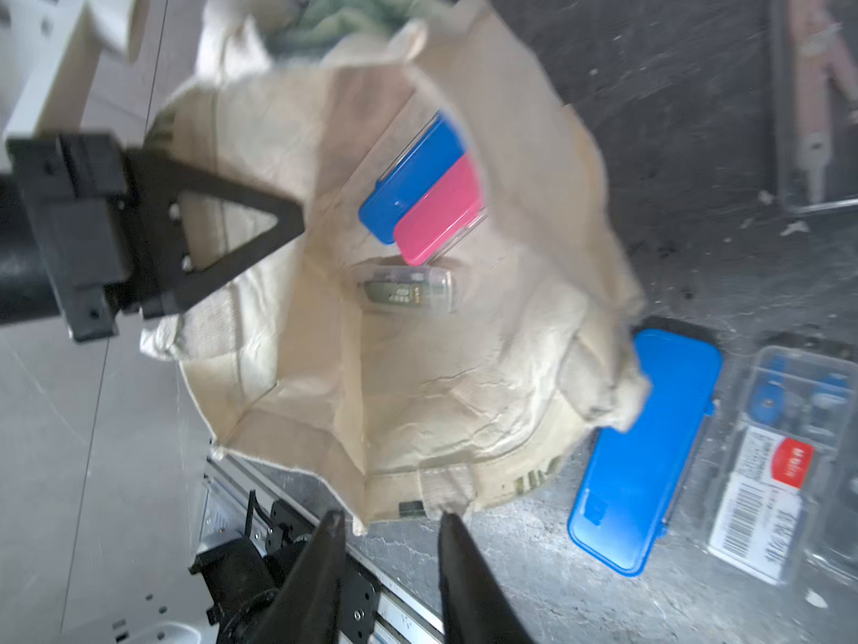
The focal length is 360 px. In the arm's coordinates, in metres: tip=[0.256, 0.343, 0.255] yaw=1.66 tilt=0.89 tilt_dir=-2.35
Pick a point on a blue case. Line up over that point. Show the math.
Blue case: at (630, 481)
Spot straight below the gripper: (554, 458)
Offset right in the image ≈ 0.023 m
Offset up in the image ≈ -0.024 m
Image right, in the arm's axes = (cos(yaw), sin(yaw)) = (cos(1.66), sin(1.66)) = (-0.089, 0.996)
Image up, in the arm's axes = (-sin(yaw), cos(yaw)) = (-0.996, -0.089)
Move = offset right * image right + offset up * image up = 0.023 * (-0.089, 0.996) + (-0.024) * (-0.996, -0.089) = (0.022, 0.025) m
New position = tip + move = (0.256, 0.343) + (0.022, 0.025) = (0.278, 0.368) m
Length of the move = sqrt(0.022^2 + 0.025^2) = 0.033 m
Already lined up (within 0.02 m)? 0.033 >= 0.02, so no
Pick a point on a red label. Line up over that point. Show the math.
Red label: at (791, 461)
Spot straight below the gripper: (554, 458)
Offset right in the image ≈ 0.106 m
Offset up in the image ≈ -0.003 m
Image right, in the arm's axes = (cos(yaw), sin(yaw)) = (cos(1.66), sin(1.66)) = (-0.089, 0.996)
Image up, in the arm's axes = (-sin(yaw), cos(yaw)) = (-0.996, -0.089)
Move = offset right * image right + offset up * image up = 0.106 * (-0.089, 0.996) + (-0.003) * (-0.996, -0.089) = (-0.006, 0.106) m
New position = tip + move = (0.256, 0.343) + (-0.006, 0.106) = (0.250, 0.449) m
Length of the move = sqrt((-0.006)^2 + 0.106^2) = 0.106 m
Already lined up (within 0.02 m)? 0.106 >= 0.02, so no
